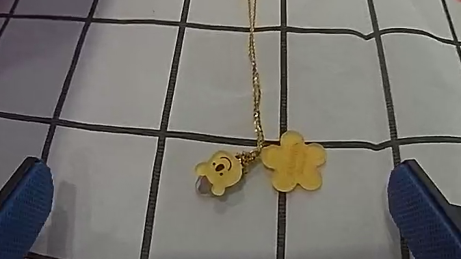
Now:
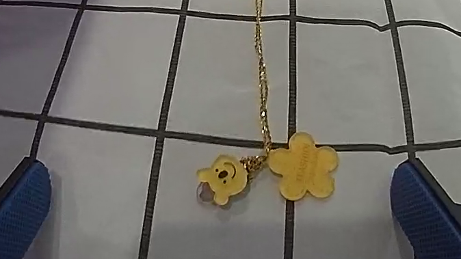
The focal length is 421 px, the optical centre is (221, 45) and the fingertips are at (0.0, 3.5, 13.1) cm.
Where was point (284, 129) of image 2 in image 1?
[276, 129]
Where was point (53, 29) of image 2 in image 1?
[61, 40]
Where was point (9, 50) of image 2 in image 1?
[20, 60]
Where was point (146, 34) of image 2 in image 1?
[147, 44]
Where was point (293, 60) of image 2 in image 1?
[284, 67]
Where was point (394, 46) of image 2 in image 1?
[379, 53]
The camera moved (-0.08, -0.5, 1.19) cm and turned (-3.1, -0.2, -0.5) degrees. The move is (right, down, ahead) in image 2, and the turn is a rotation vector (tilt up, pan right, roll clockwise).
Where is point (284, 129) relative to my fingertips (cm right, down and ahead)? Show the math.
In image 1: (276, 129)
Lens distortion: small
With the camera's turn undone = (276, 129) rotated by (3.1, 0.2, 0.5) degrees = (276, 106)
Parallax in y = 106 - 129 = -23 px
Pixels from centre = 106 - 45 = 61 px
Depth = (focal length · move down - pixels from centre · move ahead) / parallax = (421 · (-0.5) - 61 · 1.19) / (-23) = (-210.5 - 72.59) / (-23) = -283.09 / (-23) = 12.3 cm
Right of the camera = (x - centre x) · depth / focal length = (284 - 221) · 12.3 / 421 = 1.8 cm
Down from the camera = (y - centre y) · depth / focal length = (129 - 45) · 12.3 / 421 = 2.5 cm
Offset = (right, down, depth) - fingertips = (1.8, 2.5, 12.3) - (0.0, 3.5, 13.1) = (1.8, -1.0, -0.8) cm
Is that point where the fingertips would close? maybe
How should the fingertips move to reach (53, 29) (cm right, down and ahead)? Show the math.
In image 1: (61, 40)
Lens distortion: large, but it mostly cancels out here
With the camera's turn undone = (61, 40) rotated by (3.1, 0.2, 0.5) degrees = (62, 16)
Parallax in y = 16 - 29 = -13 px
Pixels from centre = 16 - 45 = -29 px
Depth = (focal length · move down - pixels from centre · move ahead) / parallax = (421 · (-0.5) - (-29) · 1.19) / (-13) = (-210.5 - (-34.51)) / (-13) = -175.99 / (-13) = 13.5 cm
Right of the camera ≈ -5.7 cm
Down from the camera ≈ -0.6 cm
Offset = (right, down, depth) - fingertips = (-5.7, -0.6, 13.5) - (0.0, 3.5, 13.1) = (-5.7, -4.1, 0.4) cm
Is that point where the fingertips would close? no
